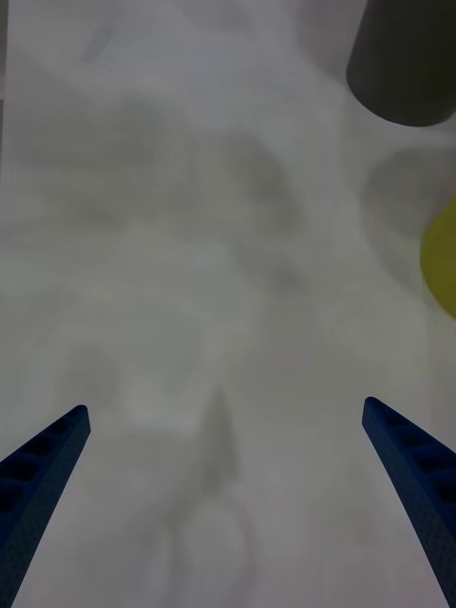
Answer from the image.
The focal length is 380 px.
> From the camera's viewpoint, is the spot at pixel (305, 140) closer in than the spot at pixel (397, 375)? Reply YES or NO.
NO
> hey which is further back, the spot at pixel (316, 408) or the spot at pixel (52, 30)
The spot at pixel (52, 30)
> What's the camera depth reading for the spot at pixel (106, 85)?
About 0.447 m
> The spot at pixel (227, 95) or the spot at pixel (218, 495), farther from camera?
The spot at pixel (227, 95)
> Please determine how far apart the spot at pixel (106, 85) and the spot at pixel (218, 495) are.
About 0.464 m
